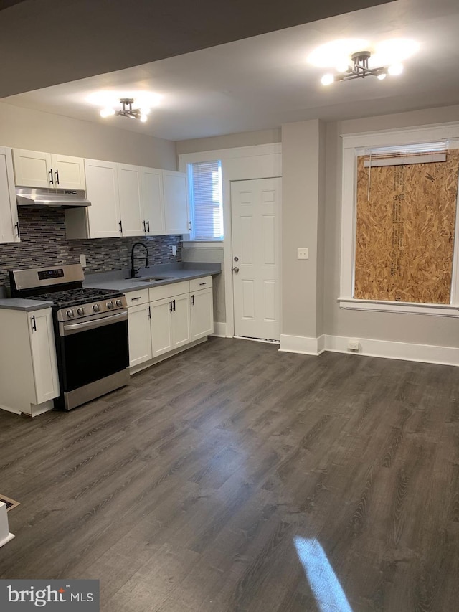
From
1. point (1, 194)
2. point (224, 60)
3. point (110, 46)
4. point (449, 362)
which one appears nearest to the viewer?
point (110, 46)

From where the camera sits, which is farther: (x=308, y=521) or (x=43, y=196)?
(x=43, y=196)

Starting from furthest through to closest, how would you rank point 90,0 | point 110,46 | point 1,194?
point 1,194
point 110,46
point 90,0

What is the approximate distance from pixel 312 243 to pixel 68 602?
3.83m

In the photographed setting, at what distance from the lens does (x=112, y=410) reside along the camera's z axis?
3619 millimetres

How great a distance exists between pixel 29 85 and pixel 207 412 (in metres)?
2.50

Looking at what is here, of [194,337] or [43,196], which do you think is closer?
[43,196]

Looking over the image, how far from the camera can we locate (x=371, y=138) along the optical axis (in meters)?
4.54

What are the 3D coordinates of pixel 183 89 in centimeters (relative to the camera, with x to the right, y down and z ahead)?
(-35, -166, 341)

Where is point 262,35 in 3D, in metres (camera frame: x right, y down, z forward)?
(0.18, -1.49, 2.45)

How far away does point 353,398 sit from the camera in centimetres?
373

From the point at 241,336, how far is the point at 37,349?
2810mm

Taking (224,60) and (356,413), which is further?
(356,413)

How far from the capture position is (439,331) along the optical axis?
4504 mm

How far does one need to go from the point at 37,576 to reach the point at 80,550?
0.66ft

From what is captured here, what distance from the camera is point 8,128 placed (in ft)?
12.2

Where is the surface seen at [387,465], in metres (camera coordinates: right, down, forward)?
(0.96, 0.97, 2.71)

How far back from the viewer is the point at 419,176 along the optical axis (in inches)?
174

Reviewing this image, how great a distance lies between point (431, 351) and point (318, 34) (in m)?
3.28

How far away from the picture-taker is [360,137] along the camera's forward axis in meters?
4.60

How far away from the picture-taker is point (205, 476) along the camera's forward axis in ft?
8.64

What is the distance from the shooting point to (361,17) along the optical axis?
228cm

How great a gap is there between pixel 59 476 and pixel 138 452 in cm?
49
